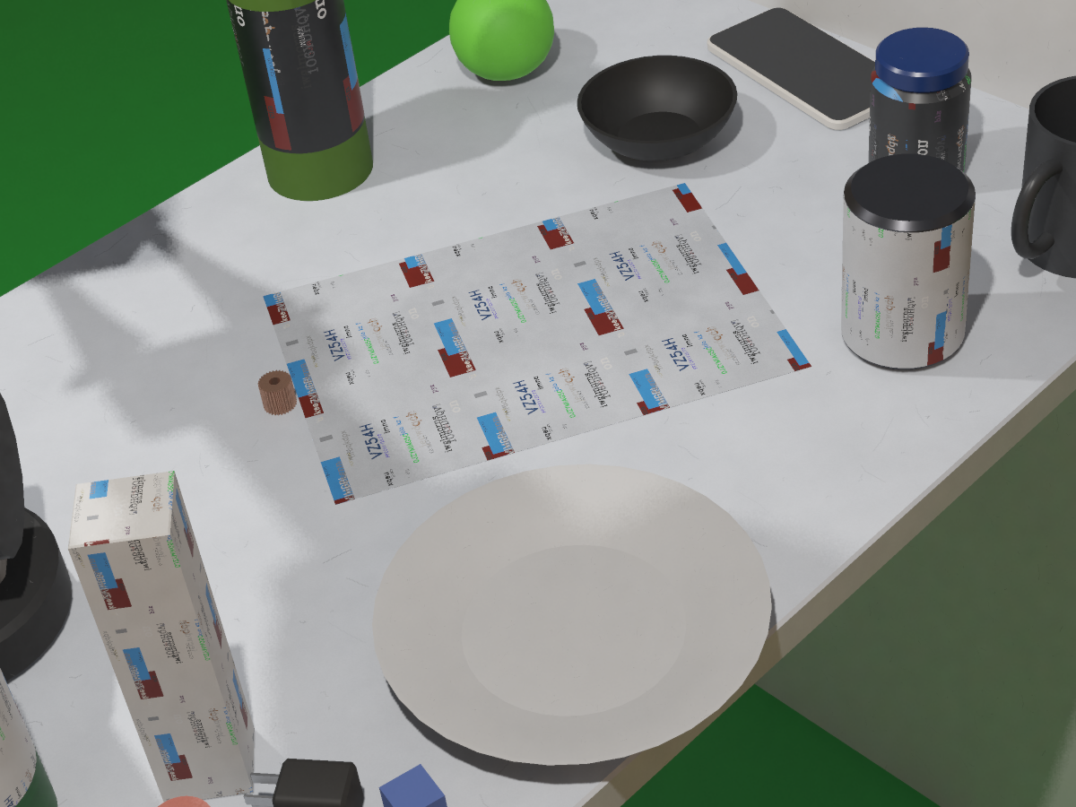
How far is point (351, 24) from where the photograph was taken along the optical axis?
3137 mm

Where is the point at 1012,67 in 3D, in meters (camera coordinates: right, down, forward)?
(0.330, -0.233, 1.290)

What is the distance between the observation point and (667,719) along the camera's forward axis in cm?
91.0

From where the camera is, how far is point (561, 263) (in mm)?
1218

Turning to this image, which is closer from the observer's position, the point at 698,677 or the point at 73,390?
the point at 698,677

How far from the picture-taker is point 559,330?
45.92 inches

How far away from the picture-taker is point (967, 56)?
1.184 metres

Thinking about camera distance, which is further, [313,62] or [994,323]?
[313,62]

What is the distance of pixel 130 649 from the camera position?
844 mm

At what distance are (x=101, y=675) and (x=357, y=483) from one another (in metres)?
0.185

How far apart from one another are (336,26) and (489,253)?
18.0 centimetres

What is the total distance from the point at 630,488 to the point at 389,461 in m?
0.152

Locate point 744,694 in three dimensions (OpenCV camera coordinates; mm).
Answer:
(222, 313, 1997)

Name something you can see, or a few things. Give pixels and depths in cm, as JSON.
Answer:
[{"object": "jar", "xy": [920, 96], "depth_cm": 118.3}, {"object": "phone", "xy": [800, 65], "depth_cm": 135.3}]

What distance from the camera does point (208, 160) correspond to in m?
2.867

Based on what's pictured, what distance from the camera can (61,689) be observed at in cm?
98.3

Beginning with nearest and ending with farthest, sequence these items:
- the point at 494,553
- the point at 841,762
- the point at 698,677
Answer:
the point at 698,677, the point at 494,553, the point at 841,762

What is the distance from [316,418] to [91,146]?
6.351ft
